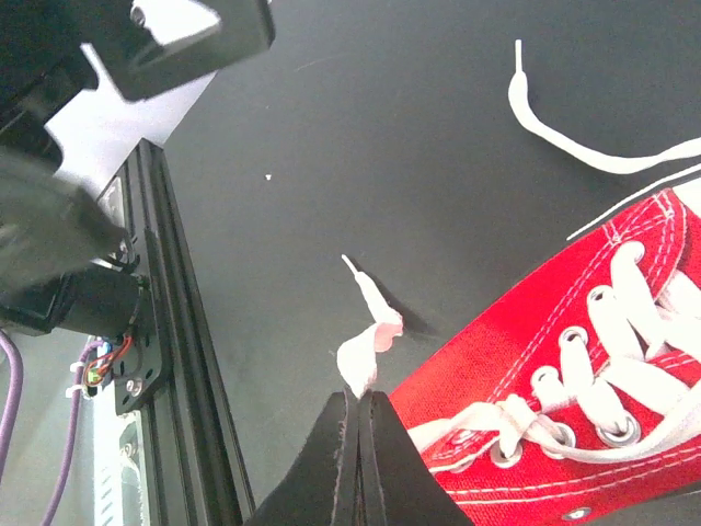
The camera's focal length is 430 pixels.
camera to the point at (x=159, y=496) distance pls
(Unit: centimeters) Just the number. 29.8
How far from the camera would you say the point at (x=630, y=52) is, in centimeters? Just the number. 19.8
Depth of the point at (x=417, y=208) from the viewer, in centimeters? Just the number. 24.7
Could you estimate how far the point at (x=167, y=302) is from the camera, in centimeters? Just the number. 37.7
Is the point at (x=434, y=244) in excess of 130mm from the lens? yes
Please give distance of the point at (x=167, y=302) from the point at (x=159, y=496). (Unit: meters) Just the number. 0.154
